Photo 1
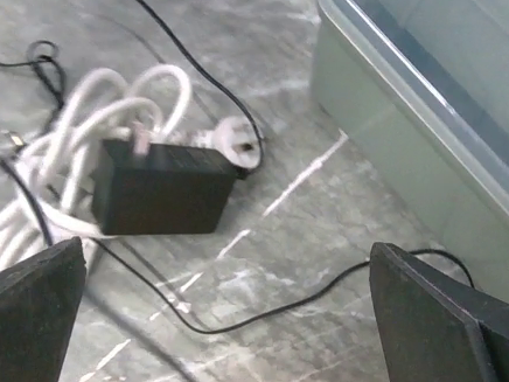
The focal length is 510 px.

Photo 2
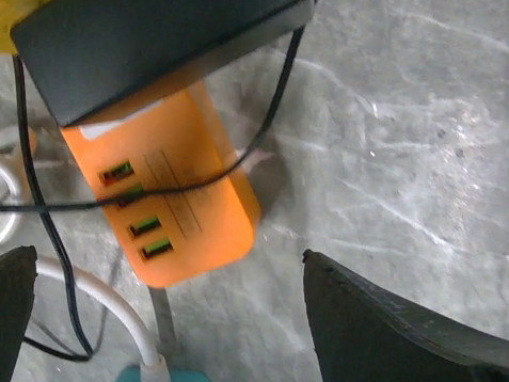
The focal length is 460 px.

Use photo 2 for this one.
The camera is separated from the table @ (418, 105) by 0.179 meters.
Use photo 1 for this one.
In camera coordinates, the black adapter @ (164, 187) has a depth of 0.273 meters.
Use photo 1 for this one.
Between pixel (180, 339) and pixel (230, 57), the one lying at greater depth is pixel (230, 57).
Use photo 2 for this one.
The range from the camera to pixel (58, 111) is 0.112 meters.
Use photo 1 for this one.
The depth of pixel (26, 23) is 0.352 meters.
